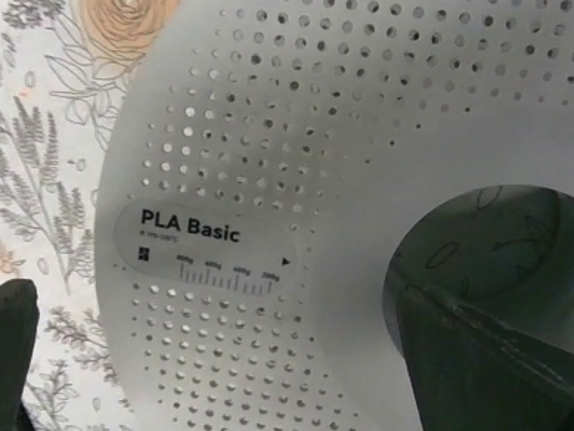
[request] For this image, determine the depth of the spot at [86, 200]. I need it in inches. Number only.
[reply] 8.9
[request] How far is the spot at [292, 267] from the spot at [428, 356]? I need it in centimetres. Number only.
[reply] 3.8
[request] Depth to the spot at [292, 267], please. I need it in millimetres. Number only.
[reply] 155
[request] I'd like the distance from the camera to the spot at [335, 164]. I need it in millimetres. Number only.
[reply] 146
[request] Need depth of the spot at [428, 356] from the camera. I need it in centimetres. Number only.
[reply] 13.3
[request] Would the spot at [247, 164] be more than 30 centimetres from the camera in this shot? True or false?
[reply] False
